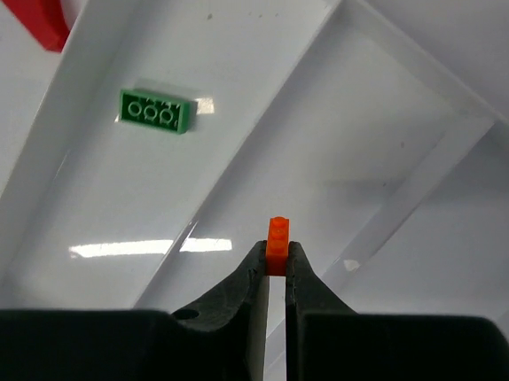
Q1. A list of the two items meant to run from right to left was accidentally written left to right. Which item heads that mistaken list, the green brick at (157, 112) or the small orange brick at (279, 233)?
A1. The green brick

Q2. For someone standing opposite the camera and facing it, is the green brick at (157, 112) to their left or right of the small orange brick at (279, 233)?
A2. Right

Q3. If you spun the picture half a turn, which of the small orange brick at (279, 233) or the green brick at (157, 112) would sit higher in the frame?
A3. The small orange brick

